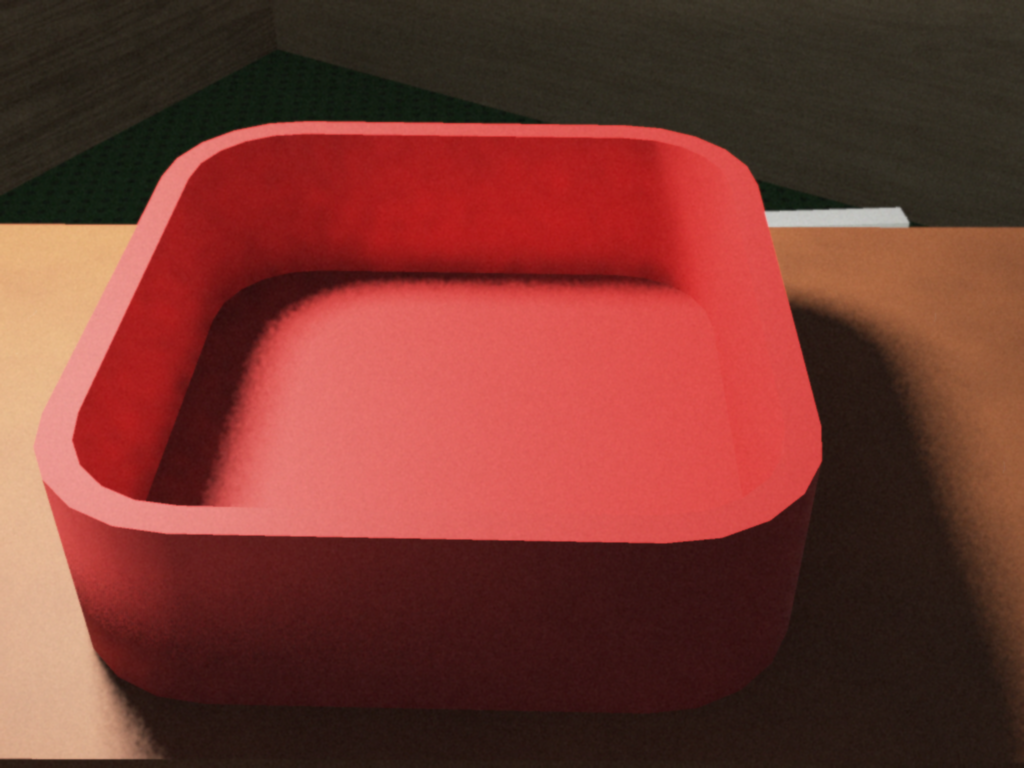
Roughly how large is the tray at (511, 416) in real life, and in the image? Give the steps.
Actual size ~ 15.4 cm
Opposite edges: (45, 407), (819, 423)
Size in the image = sqrt((819 - 45)**2 + (423 - 407)**2) = 774 px
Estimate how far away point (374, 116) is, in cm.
370.6
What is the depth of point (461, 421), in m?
0.32
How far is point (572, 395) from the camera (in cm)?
32.8
